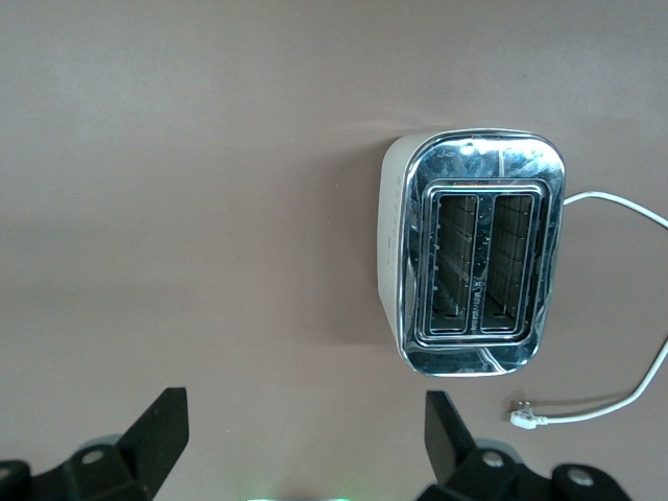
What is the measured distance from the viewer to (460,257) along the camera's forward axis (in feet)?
1.33

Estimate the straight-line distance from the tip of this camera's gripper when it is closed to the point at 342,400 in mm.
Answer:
491

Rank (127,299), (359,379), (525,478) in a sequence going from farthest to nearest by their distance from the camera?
(359,379)
(127,299)
(525,478)

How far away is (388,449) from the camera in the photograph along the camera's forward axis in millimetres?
653

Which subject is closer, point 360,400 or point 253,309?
point 253,309

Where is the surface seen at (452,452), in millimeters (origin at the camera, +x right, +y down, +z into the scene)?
(33, 57, 114)

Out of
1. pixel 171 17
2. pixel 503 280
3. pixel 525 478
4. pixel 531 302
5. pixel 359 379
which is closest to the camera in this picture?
pixel 525 478

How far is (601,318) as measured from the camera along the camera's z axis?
1.985 feet

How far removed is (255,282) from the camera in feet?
1.85

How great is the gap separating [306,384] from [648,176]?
22.35 inches

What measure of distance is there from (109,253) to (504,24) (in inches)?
23.19

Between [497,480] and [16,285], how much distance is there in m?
0.66

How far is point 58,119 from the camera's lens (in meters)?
0.50

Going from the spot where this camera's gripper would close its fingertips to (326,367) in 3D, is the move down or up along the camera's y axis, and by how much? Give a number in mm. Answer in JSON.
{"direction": "down", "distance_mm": 114}

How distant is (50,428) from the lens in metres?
0.61

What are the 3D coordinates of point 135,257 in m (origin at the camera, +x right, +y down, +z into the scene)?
(-0.275, 0.007, 0.548)

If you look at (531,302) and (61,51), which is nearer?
(531,302)

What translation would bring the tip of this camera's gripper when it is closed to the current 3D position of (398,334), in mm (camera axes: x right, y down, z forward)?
(73, 24, 246)

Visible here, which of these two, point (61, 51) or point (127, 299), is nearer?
point (61, 51)

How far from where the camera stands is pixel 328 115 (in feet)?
1.67

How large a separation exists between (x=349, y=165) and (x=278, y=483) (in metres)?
0.53

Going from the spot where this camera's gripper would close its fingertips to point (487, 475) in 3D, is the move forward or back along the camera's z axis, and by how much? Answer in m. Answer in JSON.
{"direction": "back", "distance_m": 0.066}

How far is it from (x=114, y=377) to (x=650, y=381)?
833 millimetres

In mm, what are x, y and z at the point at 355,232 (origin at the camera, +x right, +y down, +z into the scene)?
(25, -27, 552)

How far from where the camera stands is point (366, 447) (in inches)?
25.58

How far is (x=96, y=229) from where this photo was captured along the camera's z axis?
535 millimetres

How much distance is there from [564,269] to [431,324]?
29.4 centimetres
